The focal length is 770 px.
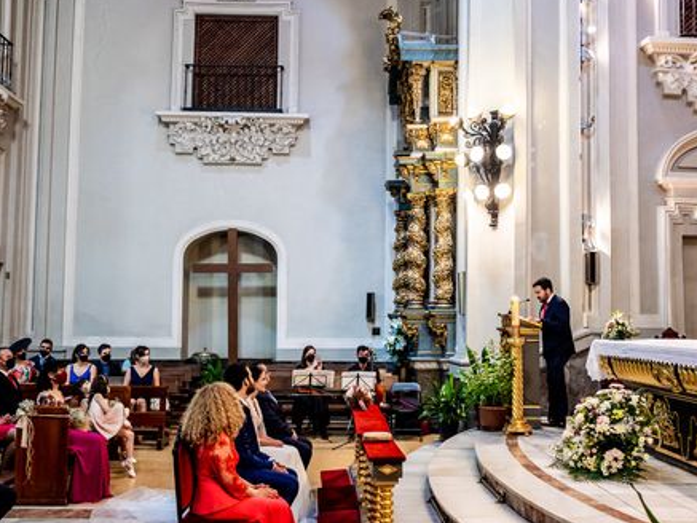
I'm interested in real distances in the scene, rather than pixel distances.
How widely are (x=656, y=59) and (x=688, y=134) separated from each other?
39.9 inches

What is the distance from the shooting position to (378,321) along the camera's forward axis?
48.1 feet

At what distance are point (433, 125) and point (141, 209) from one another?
590 centimetres

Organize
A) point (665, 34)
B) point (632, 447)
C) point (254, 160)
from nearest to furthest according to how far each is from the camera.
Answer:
point (632, 447) < point (665, 34) < point (254, 160)

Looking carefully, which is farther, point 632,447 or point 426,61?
point 426,61

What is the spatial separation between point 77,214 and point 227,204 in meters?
2.86

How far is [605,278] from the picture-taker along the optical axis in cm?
947

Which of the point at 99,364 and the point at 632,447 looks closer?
the point at 632,447

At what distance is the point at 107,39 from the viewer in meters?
14.9

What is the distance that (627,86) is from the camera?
31.5 ft

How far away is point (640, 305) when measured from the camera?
943 centimetres

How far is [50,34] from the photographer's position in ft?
48.5

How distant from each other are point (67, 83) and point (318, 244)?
573 centimetres

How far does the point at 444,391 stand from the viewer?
33.4 ft

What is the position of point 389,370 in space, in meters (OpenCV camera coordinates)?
(0.74, 1.94, 13.65)

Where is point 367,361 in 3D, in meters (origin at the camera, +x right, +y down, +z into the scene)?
(0.30, 1.58, 12.15)

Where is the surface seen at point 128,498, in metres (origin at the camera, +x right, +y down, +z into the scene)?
(-2.06, 2.22, 7.16)

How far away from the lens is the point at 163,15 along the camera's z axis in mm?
15036

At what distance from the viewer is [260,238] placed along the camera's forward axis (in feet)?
49.9

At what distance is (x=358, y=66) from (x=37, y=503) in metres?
10.5

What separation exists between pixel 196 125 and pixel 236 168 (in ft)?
3.63

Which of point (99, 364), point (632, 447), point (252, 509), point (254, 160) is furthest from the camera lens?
point (254, 160)

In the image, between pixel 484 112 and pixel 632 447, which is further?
pixel 484 112
